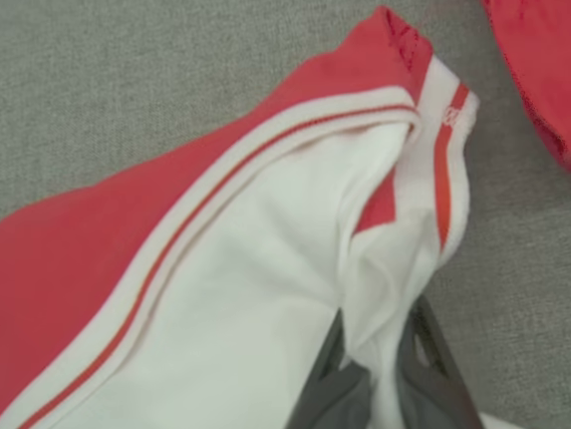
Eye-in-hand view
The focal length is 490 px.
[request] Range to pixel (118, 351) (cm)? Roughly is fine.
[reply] about 14 cm
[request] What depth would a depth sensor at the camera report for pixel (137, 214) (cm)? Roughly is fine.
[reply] about 17 cm
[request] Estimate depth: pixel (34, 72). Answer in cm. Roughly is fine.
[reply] about 22 cm
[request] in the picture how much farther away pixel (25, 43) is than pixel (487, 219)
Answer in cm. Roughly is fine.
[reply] about 8 cm
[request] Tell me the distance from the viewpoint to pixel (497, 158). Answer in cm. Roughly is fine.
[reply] about 15 cm
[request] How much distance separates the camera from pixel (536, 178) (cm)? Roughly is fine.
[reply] about 15 cm
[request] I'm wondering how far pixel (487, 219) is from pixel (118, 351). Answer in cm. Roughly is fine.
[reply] about 11 cm
